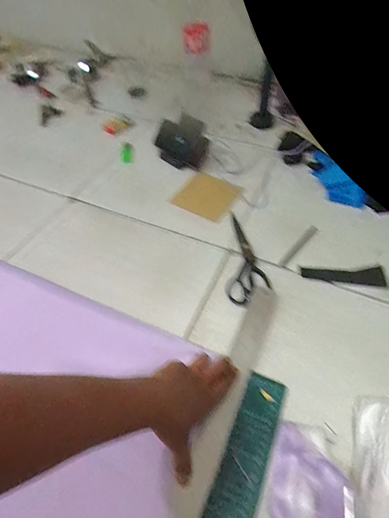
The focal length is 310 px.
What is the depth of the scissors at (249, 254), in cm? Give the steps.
Edges: (231, 213), (271, 289)
True size parallel to the image plane ≈ 17.2 cm
Size in the image = √((271 − 231)² + (289 − 213)²) = 86 px
Depth = focal length × true size ÷ size in the image = 310 × 17.2 ÷ 86 = 62.0 cm
